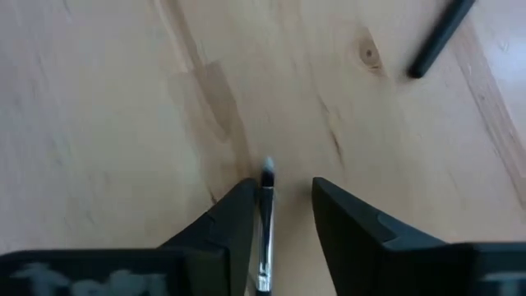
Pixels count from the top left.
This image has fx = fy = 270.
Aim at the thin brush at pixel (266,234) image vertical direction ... down
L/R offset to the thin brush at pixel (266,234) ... left 0.8 cm
